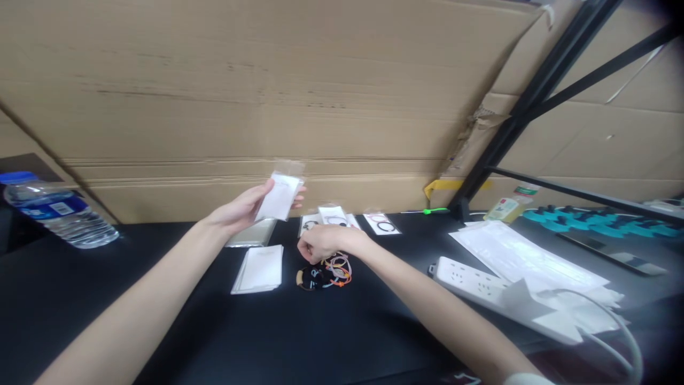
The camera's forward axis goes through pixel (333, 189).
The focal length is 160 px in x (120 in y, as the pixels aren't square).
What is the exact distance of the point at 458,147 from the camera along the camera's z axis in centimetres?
47.5

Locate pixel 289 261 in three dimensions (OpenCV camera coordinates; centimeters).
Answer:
(-9.3, 20.4, 34.9)

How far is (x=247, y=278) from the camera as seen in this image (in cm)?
31.0

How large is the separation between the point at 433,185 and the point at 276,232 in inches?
20.00

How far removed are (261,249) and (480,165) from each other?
0.648m

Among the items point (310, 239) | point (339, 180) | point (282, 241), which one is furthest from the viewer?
point (339, 180)

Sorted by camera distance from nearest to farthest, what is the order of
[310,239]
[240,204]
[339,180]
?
[240,204]
[310,239]
[339,180]

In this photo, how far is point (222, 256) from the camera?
35.2 centimetres

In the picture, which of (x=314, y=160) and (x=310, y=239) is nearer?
(x=310, y=239)

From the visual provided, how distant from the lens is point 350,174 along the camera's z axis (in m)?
0.464

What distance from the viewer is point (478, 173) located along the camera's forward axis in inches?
19.12

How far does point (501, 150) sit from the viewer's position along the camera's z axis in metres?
0.440

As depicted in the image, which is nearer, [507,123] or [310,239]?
[310,239]

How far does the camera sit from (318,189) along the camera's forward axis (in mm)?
468

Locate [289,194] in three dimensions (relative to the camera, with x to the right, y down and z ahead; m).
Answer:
(-0.078, 0.013, 0.295)

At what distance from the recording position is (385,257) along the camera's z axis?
0.233 m

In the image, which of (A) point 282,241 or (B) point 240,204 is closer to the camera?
(B) point 240,204

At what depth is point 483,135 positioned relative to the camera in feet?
1.385

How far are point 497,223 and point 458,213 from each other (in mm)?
99

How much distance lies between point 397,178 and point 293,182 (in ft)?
1.110

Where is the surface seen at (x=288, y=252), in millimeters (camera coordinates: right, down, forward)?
(-100, 190, 371)

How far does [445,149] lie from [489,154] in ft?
0.357

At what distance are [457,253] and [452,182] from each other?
0.270m
